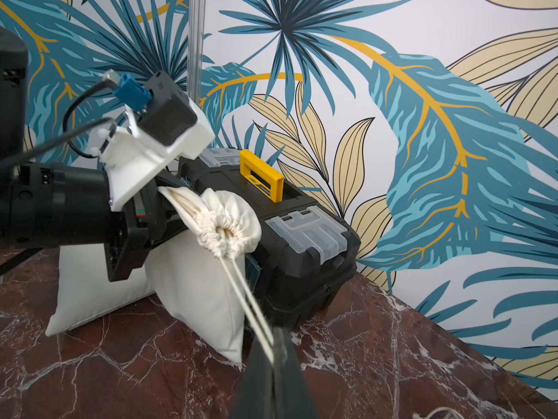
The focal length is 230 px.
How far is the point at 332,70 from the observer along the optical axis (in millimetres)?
542

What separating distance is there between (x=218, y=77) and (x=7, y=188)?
2.292ft

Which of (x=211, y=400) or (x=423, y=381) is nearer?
(x=211, y=400)

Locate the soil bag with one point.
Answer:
[196,286]

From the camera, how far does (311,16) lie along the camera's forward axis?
0.534 meters

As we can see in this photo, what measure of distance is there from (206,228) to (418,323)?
55.1cm

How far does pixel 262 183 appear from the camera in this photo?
497 mm

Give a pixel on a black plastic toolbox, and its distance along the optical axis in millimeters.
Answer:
[304, 261], 334 millimeters

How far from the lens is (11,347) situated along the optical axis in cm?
31.7

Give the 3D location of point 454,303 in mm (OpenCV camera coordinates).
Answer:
(386, 193, 534)

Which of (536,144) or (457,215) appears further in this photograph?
(457,215)

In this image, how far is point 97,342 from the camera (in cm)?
34.8

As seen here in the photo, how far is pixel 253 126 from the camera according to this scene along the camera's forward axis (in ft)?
2.312

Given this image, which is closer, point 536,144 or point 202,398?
point 202,398

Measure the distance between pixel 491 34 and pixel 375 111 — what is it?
0.657 ft

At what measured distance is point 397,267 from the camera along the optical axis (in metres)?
0.582

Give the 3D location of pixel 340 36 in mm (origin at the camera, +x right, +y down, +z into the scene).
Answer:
(134, -354, 513)

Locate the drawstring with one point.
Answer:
[247,297]

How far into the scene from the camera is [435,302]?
1.824ft

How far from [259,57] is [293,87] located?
0.432ft

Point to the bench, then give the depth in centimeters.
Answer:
(51, 362), 31.5 centimeters
